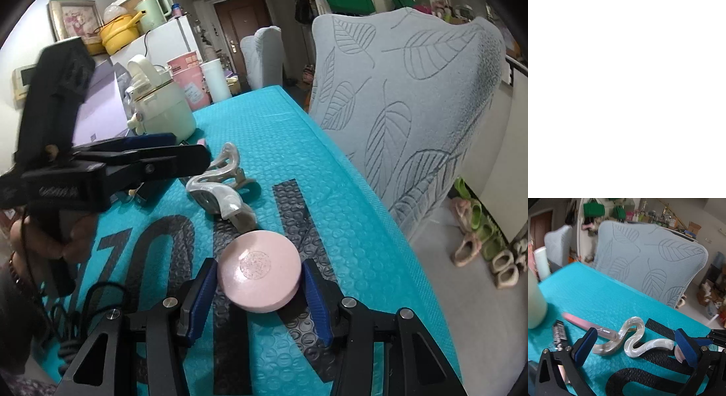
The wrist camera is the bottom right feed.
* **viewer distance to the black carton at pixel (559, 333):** 4.9 inches
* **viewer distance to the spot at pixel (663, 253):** 10.4 inches
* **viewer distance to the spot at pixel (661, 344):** 4.9 inches
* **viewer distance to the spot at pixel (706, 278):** 66.7 inches
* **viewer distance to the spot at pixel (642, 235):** 11.6 inches
